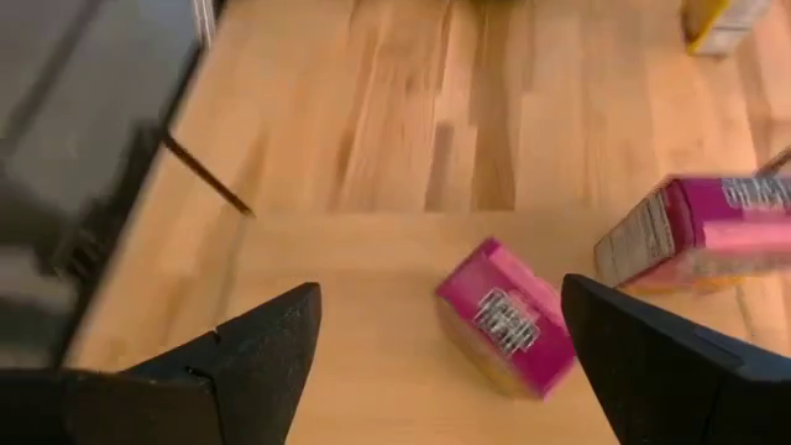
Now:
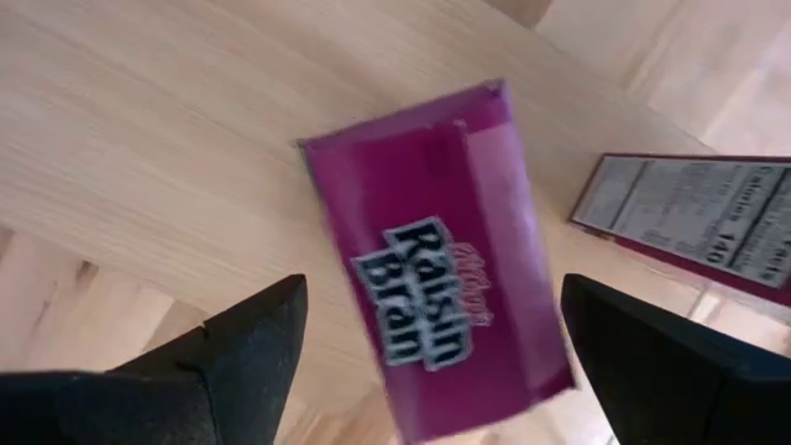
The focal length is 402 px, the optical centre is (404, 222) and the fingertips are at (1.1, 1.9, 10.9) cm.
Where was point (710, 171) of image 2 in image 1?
[630, 223]
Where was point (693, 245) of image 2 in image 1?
[645, 260]
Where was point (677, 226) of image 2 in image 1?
[637, 257]
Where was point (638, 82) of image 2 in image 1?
[593, 199]
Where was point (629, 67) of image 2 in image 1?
[584, 194]
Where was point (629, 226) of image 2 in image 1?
[622, 274]
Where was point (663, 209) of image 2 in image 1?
[628, 254]
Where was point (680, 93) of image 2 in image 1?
[624, 188]
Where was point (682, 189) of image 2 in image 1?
[628, 239]
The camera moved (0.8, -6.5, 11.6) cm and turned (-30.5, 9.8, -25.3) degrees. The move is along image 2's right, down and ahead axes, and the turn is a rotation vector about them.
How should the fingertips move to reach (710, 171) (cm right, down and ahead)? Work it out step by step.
Same point in image 1: (630, 223)
Lens distortion: small
With the camera's turn undone = (630, 223) rotated by (30.5, -9.8, 25.3) degrees = (587, 94)
Shift in x = 587 - 710 = -123 px
Pixels from centre = 587 - 404 = 183 px
Depth = (focal length · move right - pixels from centre · move ahead) / shift = (402 · 0.8 - 183 · 11.6) / (-123) = (321.6 - 2122.8) / (-123) = -1801.2 / (-123) = 14.6 cm
Right of the camera = (x - centre x) · depth / focal length = (710 - 404) · 14.6 / 402 = 11.1 cm
Down from the camera = (y - centre y) · depth / focal length = (171 - 222) · 14.6 / 402 = -1.9 cm
From the fingertips = (right, down, depth) - fingertips = (11.1, -1.9, 14.6) - (1.1, 1.9, 10.9) = (10.0, -3.8, 3.7) cm
Between the fingers? no
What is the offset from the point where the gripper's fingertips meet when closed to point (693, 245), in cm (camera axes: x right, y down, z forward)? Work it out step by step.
Same point in image 1: (645, 260)
Lens distortion: small
With the camera's turn undone = (645, 260) rotated by (30.5, -9.8, 25.3) degrees = (575, 132)
Shift in x = 575 - 693 = -118 px
Pixels from centre = 575 - 404 = 171 px
Depth = (focal length · move right - pixels from centre · move ahead) / shift = (402 · 0.8 - 171 · 11.6) / (-118) = (321.6 - 1983.6) / (-118) = -1662 / (-118) = 14.1 cm
Right of the camera ≈ 10.3 cm
Down from the camera ≈ 0.8 cm
From the fingertips = (right, down, depth) - fingertips = (10.3, 0.8, 14.1) - (1.1, 1.9, 10.9) = (9.2, -1.1, 3.2) cm
Between the fingers? no
